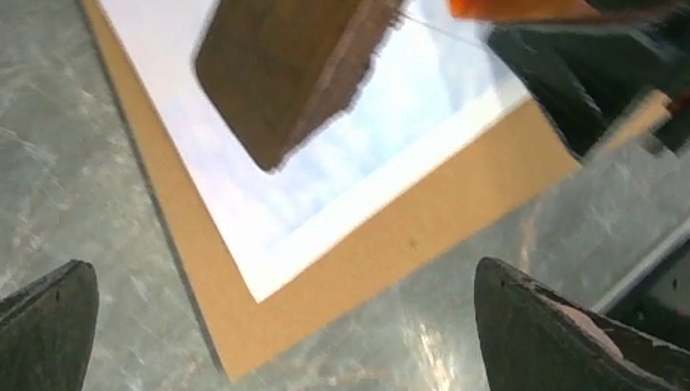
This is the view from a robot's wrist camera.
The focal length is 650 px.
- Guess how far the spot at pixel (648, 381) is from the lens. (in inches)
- 3.3 inches
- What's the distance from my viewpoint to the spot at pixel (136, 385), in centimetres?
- 26.6 centimetres
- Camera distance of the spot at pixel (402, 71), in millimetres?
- 315 millimetres
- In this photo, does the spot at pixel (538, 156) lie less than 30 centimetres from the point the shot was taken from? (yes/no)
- No
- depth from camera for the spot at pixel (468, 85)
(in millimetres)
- 342 millimetres
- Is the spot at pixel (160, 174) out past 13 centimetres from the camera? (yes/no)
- Yes
